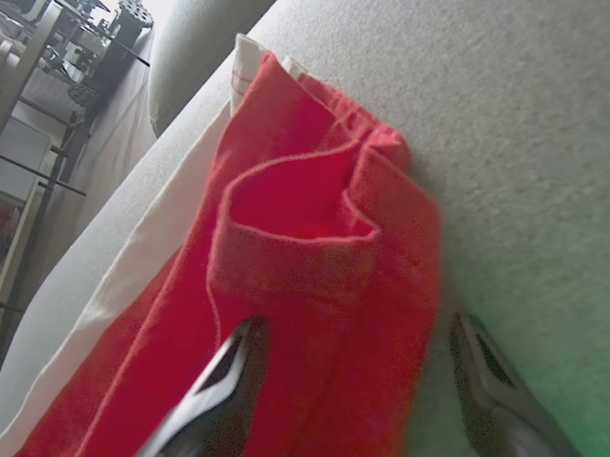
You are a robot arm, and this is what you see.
**Is the spot at pixel <405, 237> more distant from the camera than 5.4 cm? Reply YES or NO.**
YES

**How long would a straight line from the spot at pixel <134, 71> to the spot at pixel <493, 47> be? Use cm. Answer in a sentence.**
A string stretched from the spot at pixel <134, 71> to the spot at pixel <493, 47> would measure 235.9 cm.

**Which one is deeper in the image, the spot at pixel <264, 138> or the spot at pixel <134, 71>? Answer in a sentence.**
Out of the spot at pixel <134, 71> and the spot at pixel <264, 138>, the one further from the camera is the spot at pixel <134, 71>.

**Of the two, the spot at pixel <163, 347> and the spot at pixel <493, 47>, which is closest to the camera? Answer in a sentence.**
Out of the spot at pixel <163, 347> and the spot at pixel <493, 47>, closest to the camera is the spot at pixel <493, 47>.

**Range to the spot at pixel <63, 106>? Use cm. Answer in a sentence.**
The range from the camera to the spot at pixel <63, 106> is 246.9 cm.

